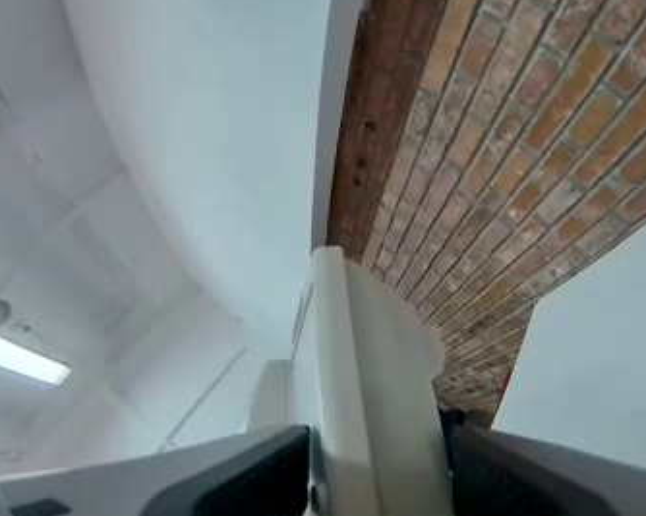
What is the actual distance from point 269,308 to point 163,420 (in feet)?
5.91

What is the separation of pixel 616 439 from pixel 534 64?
1.947 ft

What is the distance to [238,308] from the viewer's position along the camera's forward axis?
2661 millimetres

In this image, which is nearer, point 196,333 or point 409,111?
point 409,111

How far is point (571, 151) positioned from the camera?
404 mm

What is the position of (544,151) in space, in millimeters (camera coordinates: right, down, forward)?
(407, -214, 443)

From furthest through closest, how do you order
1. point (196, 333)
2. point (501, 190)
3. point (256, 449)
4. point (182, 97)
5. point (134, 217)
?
point (196, 333) → point (134, 217) → point (182, 97) → point (501, 190) → point (256, 449)

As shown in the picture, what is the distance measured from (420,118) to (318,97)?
22.4 centimetres

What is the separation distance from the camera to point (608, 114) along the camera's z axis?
320mm

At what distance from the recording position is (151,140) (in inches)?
51.72

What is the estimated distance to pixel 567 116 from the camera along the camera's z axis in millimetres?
375

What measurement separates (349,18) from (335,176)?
0.48 metres

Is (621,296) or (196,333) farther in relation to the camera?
(196,333)

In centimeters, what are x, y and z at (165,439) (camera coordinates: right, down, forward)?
(-157.2, 167.0, 240.6)

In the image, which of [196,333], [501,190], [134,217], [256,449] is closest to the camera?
[256,449]

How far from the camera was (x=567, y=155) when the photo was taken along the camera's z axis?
413 millimetres

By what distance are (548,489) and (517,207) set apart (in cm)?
66.3

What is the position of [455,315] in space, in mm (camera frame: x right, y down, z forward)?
(471, 206, 959)

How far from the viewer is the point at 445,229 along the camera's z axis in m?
0.74

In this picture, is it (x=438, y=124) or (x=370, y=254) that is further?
(x=370, y=254)

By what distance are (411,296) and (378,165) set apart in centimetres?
53.5

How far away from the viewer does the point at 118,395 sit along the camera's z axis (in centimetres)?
258.5

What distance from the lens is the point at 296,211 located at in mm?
912
